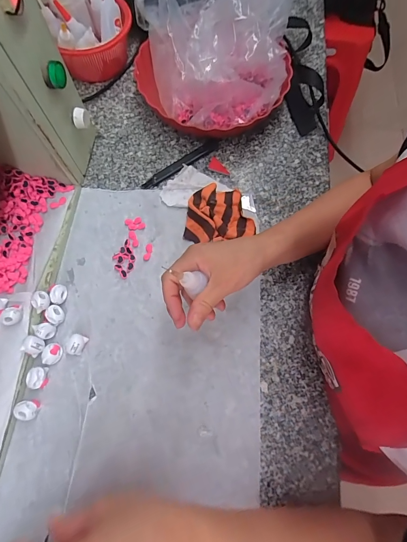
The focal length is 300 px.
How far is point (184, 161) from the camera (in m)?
0.472
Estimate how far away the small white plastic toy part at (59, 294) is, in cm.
40.4
